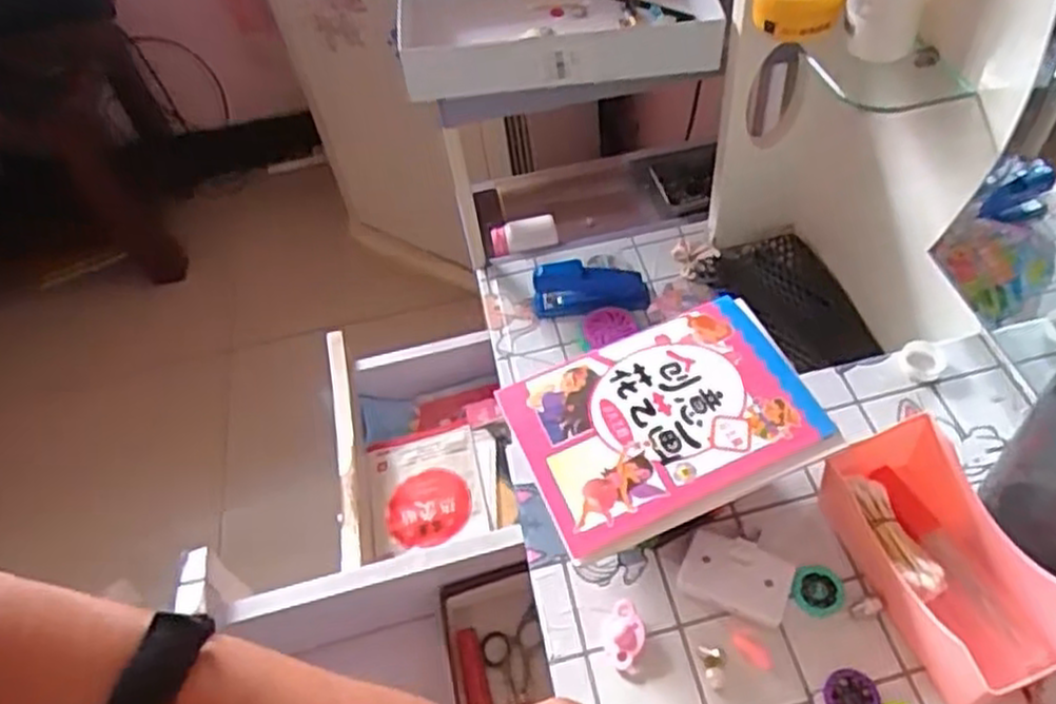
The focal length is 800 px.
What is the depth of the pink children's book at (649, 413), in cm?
50.0
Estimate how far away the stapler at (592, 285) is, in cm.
87.0
